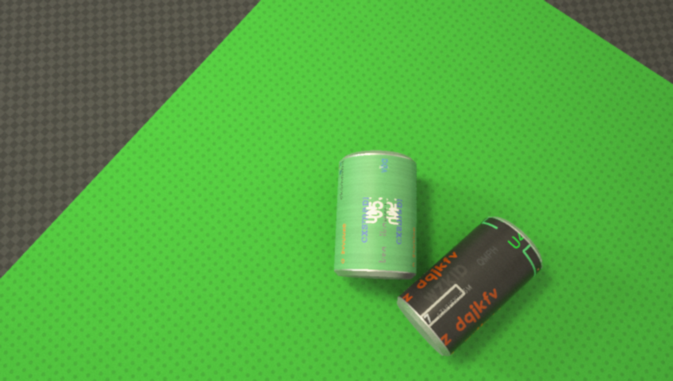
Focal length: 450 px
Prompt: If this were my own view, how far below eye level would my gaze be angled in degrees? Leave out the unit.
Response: 77

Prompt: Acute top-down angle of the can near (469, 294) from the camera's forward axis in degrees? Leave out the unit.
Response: 48

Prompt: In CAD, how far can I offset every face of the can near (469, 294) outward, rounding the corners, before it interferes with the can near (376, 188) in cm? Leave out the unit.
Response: 0.5

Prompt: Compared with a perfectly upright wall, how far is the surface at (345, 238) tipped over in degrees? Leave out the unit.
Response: 39

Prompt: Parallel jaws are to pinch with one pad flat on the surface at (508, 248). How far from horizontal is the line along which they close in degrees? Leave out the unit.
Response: 81

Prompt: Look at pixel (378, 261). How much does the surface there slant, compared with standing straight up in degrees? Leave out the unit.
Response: 89

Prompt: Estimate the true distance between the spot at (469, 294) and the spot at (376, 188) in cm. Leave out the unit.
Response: 11.8

